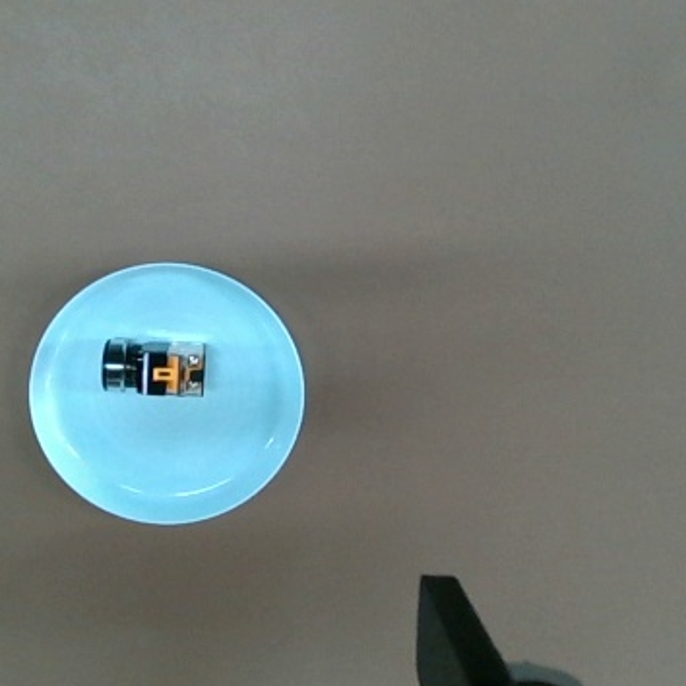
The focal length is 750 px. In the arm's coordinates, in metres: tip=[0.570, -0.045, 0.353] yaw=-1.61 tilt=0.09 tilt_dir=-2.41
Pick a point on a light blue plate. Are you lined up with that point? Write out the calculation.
Light blue plate: pixel (148, 458)
Spot straight below the gripper: (199, 315)
Error right in the image ~ -0.039 m
Error up in the image ~ -0.102 m
Image right, in the arm's axes = (cos(yaw), sin(yaw)) = (cos(-1.61), sin(-1.61)) = (-0.039, -0.999)
Image up, in the arm's axes = (-sin(yaw), cos(yaw)) = (0.999, -0.039)
Move = error right * image right + error up * image up = -0.039 * (-0.039, -0.999) + (-0.102) * (0.999, -0.039) = (-0.100, 0.043) m
New position = tip + move = (0.570, -0.045) + (-0.100, 0.043) = (0.470, -0.002) m
Length of the move = sqrt((-0.100)**2 + 0.043**2) = 0.109 m
Lined up (within 0.02 m)? 0.109 >= 0.02, so no
